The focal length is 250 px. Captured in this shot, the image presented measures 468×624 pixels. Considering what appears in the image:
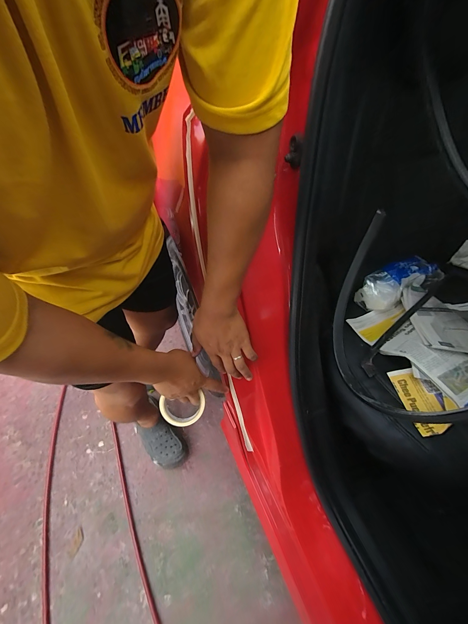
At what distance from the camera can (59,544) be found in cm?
76.6

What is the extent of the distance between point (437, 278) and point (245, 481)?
765 millimetres

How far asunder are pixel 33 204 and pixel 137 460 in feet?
3.11

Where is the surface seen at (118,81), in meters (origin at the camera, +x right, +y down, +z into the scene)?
(-0.090, -0.178, 0.194)

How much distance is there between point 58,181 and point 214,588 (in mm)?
1063

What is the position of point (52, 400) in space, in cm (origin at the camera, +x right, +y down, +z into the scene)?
(-73.1, 35.8, 101.0)

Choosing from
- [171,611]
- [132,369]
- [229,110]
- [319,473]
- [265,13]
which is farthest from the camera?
[171,611]

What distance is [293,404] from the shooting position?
0.56 meters

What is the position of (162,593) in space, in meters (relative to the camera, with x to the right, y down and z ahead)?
(-0.207, 0.807, 0.719)

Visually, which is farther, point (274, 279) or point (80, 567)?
point (80, 567)

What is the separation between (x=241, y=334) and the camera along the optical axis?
1.512 ft

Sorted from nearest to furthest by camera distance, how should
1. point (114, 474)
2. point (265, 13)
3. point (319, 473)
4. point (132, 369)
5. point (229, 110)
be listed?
point (265, 13) → point (229, 110) → point (132, 369) → point (319, 473) → point (114, 474)

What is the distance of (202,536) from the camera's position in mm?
796

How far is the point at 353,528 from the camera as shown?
54.9 cm

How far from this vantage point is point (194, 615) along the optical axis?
701mm

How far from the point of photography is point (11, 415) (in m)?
0.97

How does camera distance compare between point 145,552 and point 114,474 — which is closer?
point 145,552

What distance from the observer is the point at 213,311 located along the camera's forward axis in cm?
42.5

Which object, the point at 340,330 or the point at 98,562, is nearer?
the point at 340,330

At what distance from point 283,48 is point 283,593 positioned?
3.851ft

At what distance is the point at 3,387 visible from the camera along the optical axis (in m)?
1.03

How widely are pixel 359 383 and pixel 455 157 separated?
16.37 inches

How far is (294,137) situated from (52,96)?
33.4 cm
